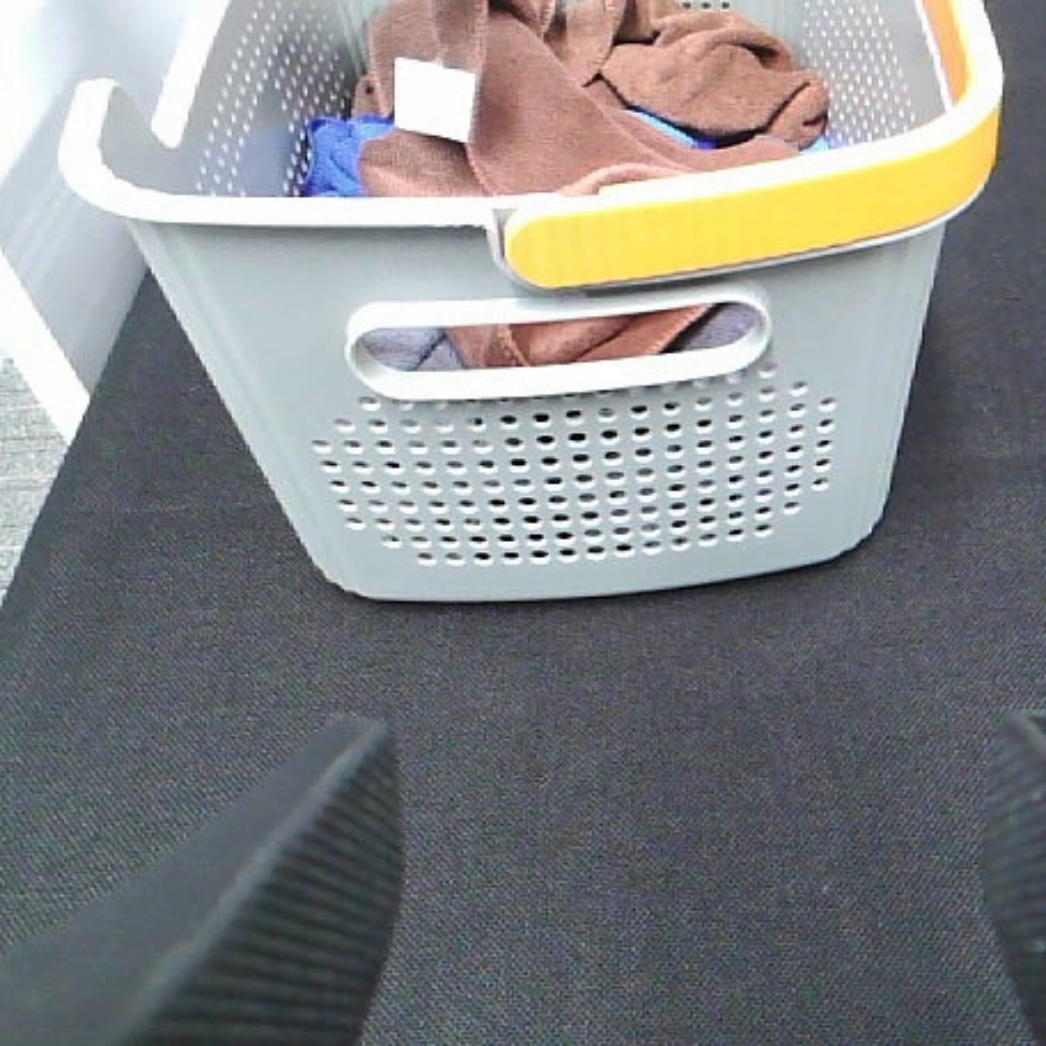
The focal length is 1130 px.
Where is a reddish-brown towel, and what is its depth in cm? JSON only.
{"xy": [590, 104], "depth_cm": 50.1}
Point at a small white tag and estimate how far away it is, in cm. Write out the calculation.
Pixel: (436, 97)
Edge pixels: (394, 94), (476, 107)
Size in the image = √((476 - 394)² + (107 - 94)²) = 83 px
Real size ≈ 3.3 cm
Distance from the camera = focal length × real size / size in the image = 1130 × 3.3 / 83 = 44.9 cm
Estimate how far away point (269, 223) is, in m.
0.289
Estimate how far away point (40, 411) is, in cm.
66.5
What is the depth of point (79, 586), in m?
0.454
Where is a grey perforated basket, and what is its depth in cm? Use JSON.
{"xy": [604, 459], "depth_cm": 37.2}
